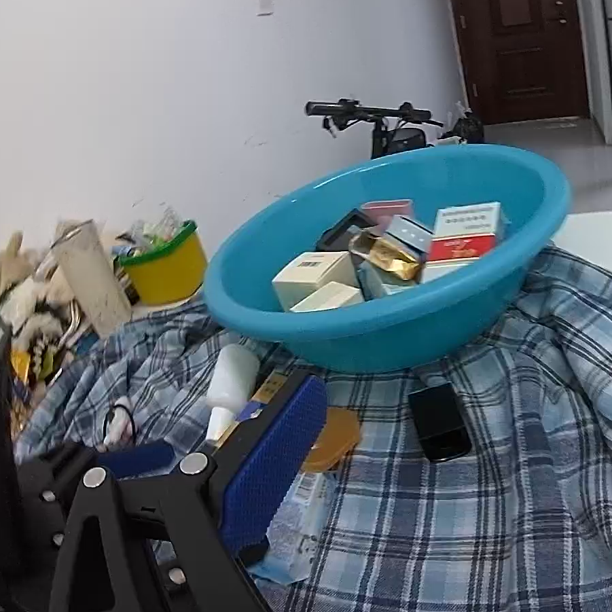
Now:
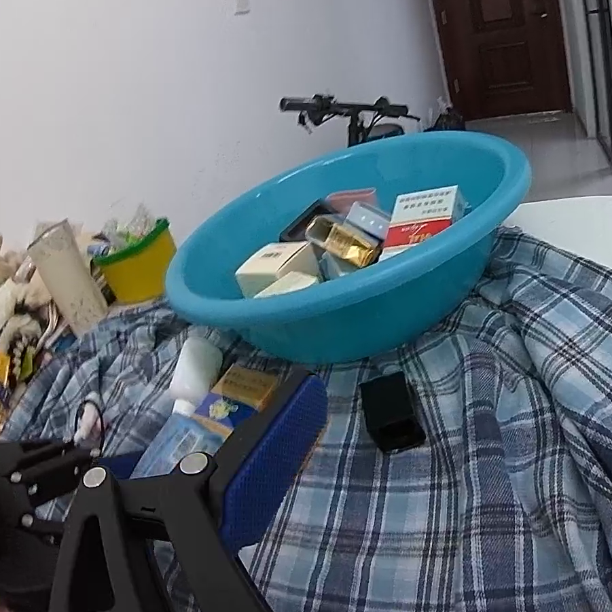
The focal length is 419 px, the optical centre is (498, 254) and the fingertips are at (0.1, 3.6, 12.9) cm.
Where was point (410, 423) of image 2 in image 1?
[459, 434]
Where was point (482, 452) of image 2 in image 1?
[533, 461]
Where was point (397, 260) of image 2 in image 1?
[450, 279]
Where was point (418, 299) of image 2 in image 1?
[464, 314]
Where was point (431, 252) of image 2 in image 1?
[482, 271]
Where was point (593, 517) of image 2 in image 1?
out of view
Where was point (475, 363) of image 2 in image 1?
[521, 377]
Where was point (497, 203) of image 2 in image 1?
[542, 223]
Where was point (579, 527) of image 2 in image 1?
out of view
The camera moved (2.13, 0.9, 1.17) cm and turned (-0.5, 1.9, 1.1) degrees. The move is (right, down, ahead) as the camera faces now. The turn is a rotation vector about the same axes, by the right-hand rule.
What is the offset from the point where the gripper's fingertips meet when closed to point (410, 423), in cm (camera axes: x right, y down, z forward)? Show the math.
Same point in image 1: (459, 434)
Lens distortion: too large to triangulate
Estimated depth ≈ 21.7 cm
Right of the camera ≈ -4.9 cm
Down from the camera ≈ 9.5 cm
Offset = (right, down, depth) − fingertips = (-4.9, 9.5, 21.7) − (0.1, 3.6, 12.9) = (-5.0, 5.9, 8.8) cm
Would the fingertips close on that exact spot? no
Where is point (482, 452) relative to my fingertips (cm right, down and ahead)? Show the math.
Same point in image 1: (533, 461)
Lens distortion: too large to triangulate
Estimated depth ≈ 18.8 cm
Right of the camera ≈ -0.8 cm
Down from the camera ≈ 9.7 cm
Offset = (right, down, depth) − fingertips = (-0.8, 9.7, 18.8) − (0.1, 3.6, 12.9) = (-0.9, 6.1, 5.9) cm
Would the fingertips close on that exact spot? no
